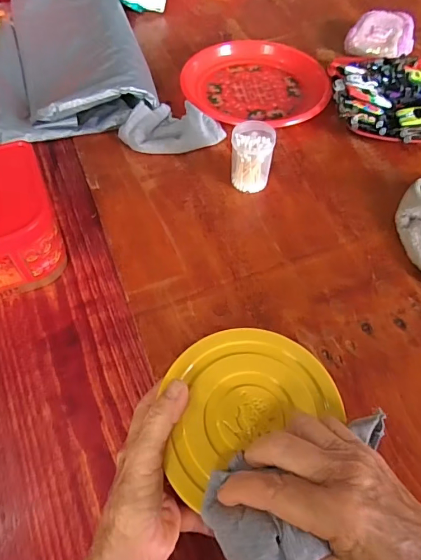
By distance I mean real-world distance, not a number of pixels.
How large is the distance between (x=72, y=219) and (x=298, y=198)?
0.961 ft

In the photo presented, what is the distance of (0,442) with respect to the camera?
393 millimetres

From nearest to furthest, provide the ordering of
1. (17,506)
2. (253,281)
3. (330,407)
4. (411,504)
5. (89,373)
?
(411,504) → (330,407) → (17,506) → (89,373) → (253,281)

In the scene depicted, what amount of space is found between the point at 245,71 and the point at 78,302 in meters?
0.482

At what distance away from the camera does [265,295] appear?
1.558 ft

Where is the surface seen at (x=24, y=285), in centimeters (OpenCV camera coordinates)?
(-21.0, 0.7, 47.7)

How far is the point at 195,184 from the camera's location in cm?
56.9

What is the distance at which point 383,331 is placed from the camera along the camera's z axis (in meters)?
0.452

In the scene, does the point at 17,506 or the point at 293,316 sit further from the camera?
the point at 293,316

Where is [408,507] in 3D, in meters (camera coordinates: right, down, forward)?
(0.111, 0.128, 0.237)

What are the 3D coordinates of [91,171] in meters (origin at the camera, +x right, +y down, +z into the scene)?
(-0.164, -0.150, 0.581)

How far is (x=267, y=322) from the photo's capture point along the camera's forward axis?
0.456m

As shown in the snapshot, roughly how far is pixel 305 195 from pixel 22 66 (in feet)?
1.679

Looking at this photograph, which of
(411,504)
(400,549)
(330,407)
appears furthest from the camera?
(330,407)

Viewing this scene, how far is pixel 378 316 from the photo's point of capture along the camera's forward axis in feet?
1.516

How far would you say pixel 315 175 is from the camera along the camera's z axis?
57.6cm

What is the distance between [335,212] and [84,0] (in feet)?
2.047

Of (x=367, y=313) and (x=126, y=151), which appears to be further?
(x=126, y=151)

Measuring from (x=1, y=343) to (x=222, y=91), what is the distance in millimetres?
493

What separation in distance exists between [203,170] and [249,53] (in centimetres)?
23.4

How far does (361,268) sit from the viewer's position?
1.626 feet

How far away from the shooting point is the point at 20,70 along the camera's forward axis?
0.685m
